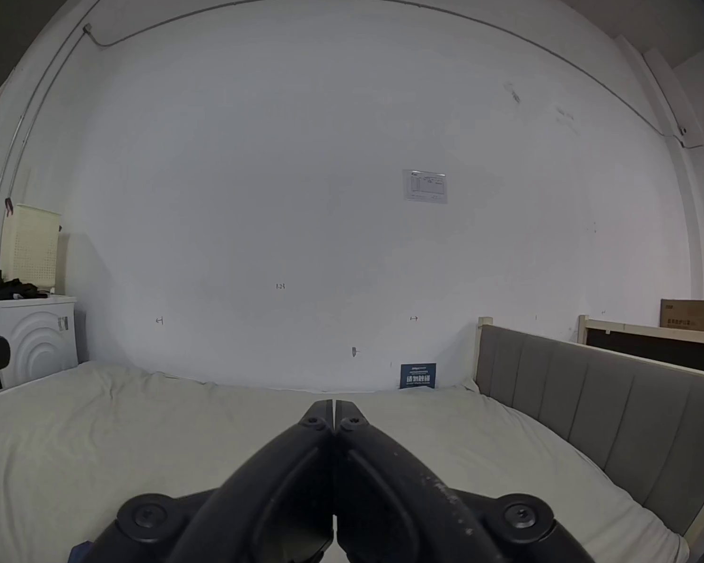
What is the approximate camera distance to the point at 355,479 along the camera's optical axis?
0.228 ft

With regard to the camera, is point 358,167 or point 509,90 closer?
point 358,167

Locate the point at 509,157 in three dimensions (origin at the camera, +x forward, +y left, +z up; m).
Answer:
(1.301, -0.930, 0.729)

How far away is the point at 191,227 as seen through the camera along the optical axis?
3.752 ft

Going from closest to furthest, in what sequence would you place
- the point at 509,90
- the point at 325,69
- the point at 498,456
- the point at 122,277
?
the point at 498,456
the point at 122,277
the point at 325,69
the point at 509,90

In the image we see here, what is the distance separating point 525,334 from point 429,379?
0.536 m

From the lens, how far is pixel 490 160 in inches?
50.74

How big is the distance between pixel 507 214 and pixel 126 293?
2109 mm

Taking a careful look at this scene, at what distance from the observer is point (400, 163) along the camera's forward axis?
1.244 m

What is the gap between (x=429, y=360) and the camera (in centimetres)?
121.7

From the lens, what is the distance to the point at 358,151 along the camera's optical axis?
1227 mm

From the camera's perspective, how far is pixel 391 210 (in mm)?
1233

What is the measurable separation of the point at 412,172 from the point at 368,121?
360mm

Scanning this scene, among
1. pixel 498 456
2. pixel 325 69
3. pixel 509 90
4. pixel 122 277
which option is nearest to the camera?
pixel 498 456

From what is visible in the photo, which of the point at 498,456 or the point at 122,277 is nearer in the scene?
the point at 498,456

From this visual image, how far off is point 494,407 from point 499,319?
0.542 meters

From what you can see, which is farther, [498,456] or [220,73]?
[220,73]

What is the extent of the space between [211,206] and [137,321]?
28.73 inches

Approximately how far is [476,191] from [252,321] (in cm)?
129.4

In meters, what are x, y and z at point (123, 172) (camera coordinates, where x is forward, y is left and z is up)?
(1.109, 1.337, 0.654)

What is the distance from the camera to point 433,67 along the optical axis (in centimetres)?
127.8

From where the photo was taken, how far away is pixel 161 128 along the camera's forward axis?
1.129m

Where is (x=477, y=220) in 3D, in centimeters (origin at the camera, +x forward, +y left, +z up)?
(126.8, -64.6, 31.1)
